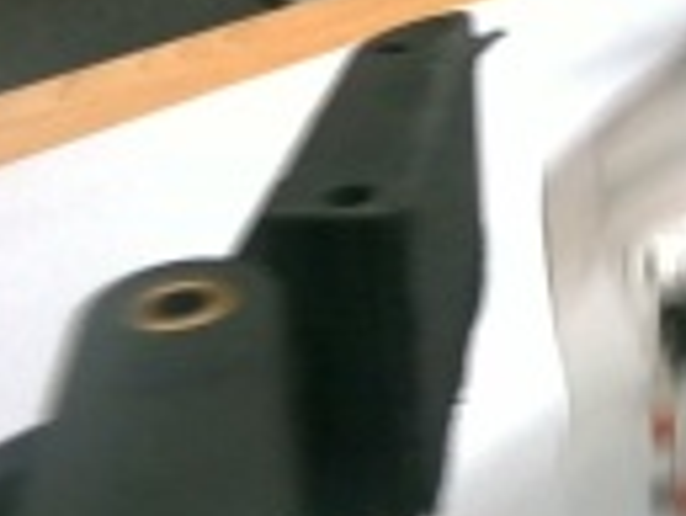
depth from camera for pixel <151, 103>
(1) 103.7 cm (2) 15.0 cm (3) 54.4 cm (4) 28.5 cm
(3) 54.4 cm
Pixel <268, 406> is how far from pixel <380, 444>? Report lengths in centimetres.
2.1 cm
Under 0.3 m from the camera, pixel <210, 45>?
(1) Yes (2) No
(2) No
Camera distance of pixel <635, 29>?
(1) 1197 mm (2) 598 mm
(2) 598 mm
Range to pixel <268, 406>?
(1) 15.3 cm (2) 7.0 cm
(2) 7.0 cm
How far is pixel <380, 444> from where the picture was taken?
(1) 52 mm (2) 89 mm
(2) 89 mm
